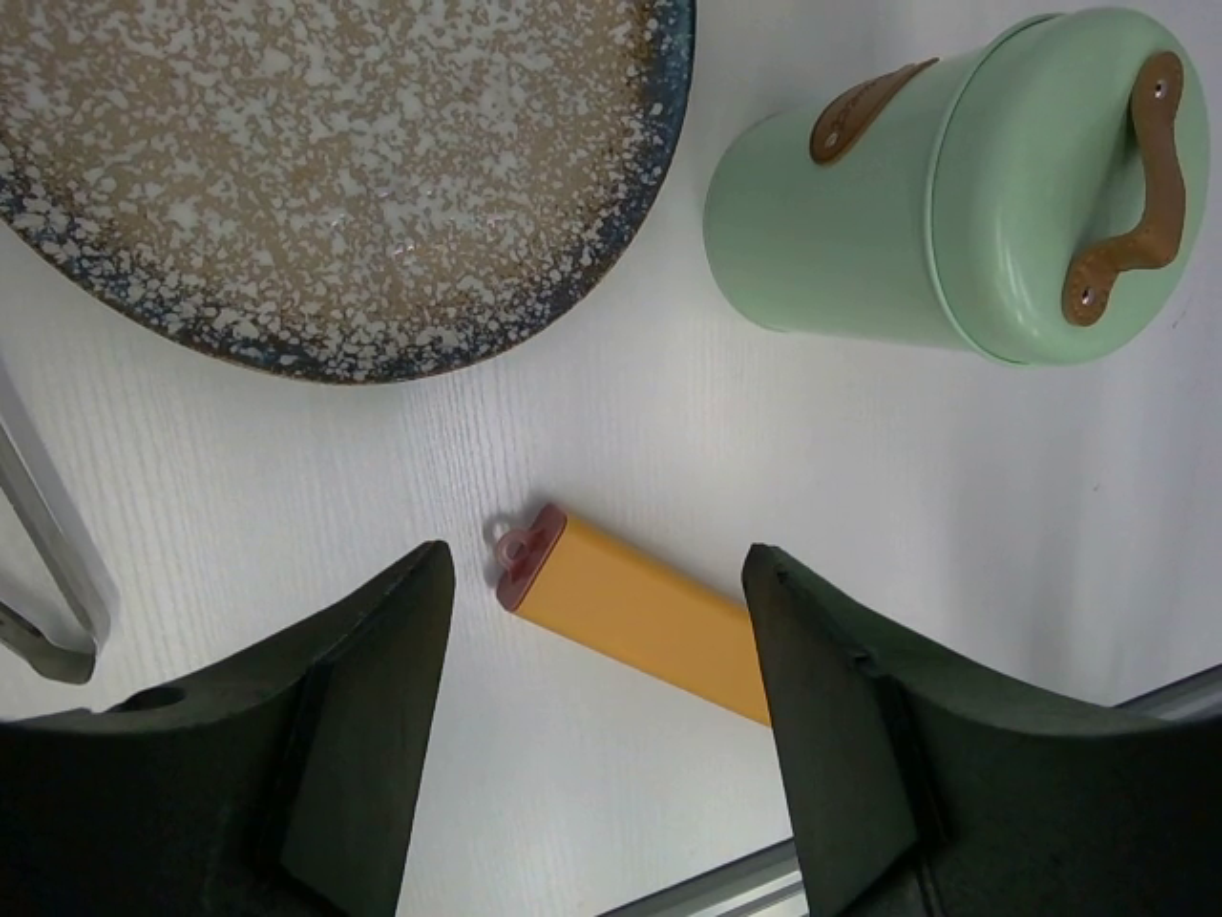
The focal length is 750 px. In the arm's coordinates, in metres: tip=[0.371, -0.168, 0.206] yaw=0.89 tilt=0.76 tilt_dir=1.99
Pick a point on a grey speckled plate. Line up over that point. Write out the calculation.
Grey speckled plate: at (316, 190)
Where the gripper would land: (432, 422)
Gap right in the picture: about -0.042 m
Gap up in the picture: about 0.091 m
Picture right, in the arm's axes = (cos(yaw), sin(yaw)) = (cos(0.89), sin(0.89)) = (0.629, 0.777)
Picture up, in the arm's axes = (-sin(yaw), cos(yaw)) = (-0.777, 0.629)
Move = gap right * picture right + gap up * picture up = -0.042 * (0.629, 0.777) + 0.091 * (-0.777, 0.629) = (-0.097, 0.025) m
New position = tip + move = (0.371, -0.168) + (-0.097, 0.025) = (0.274, -0.143) m
Distance to move = sqrt((-0.097)^2 + 0.025^2) = 0.100 m
Lined up before the move (within 0.02 m)? 0.100 >= 0.02, so no
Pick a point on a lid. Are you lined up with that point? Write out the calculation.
Lid: at (1037, 186)
Where the gripper would land: (432, 422)
Gap right in the picture: about 0.146 m
Gap up in the picture: about 0.086 m
Picture right, in the arm's axes = (cos(yaw), sin(yaw)) = (cos(0.89), sin(0.89)) = (0.629, 0.777)
Picture up, in the arm's axes = (-sin(yaw), cos(yaw)) = (-0.777, 0.629)
Move = gap right * picture right + gap up * picture up = 0.146 * (0.629, 0.777) + 0.086 * (-0.777, 0.629) = (0.025, 0.168) m
New position = tip + move = (0.371, -0.168) + (0.025, 0.168) = (0.396, 0.000) m
Distance to move = sqrt(0.025^2 + 0.168^2) = 0.170 m
Lined up (within 0.02 m)? 0.170 >= 0.02, so no
